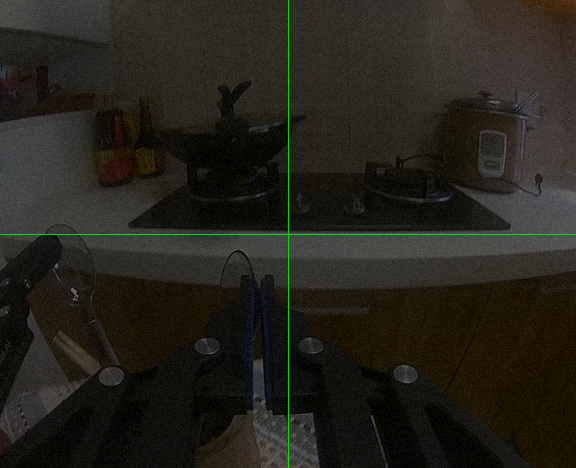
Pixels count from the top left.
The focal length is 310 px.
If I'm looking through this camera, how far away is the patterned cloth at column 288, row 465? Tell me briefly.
That's 23.7 centimetres.
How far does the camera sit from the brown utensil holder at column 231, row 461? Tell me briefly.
Looks like 16.6 centimetres.
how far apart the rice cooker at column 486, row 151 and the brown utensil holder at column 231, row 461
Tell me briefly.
Around 82.2 centimetres, point to point.
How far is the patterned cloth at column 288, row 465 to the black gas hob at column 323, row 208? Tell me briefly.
The distance is about 44.6 centimetres.
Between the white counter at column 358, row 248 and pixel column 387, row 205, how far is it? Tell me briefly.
approx 19.1 centimetres
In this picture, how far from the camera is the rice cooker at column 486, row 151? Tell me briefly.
The depth is 65.1 centimetres.
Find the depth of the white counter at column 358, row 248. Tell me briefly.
44.1 centimetres or so.
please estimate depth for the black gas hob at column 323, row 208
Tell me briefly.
58.1 centimetres.
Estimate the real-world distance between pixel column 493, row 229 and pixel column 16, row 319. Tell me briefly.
62.9 centimetres or so.
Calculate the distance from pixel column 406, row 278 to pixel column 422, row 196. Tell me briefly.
Around 26.6 centimetres.
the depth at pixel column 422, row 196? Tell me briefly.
61.0 centimetres from the camera.
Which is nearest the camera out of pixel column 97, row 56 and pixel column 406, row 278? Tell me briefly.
I'd say pixel column 406, row 278.
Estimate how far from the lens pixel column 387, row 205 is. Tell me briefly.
Roughly 58.8 centimetres from the viewpoint.
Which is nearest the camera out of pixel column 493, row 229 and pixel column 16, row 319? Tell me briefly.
Pretty sure it's pixel column 16, row 319.
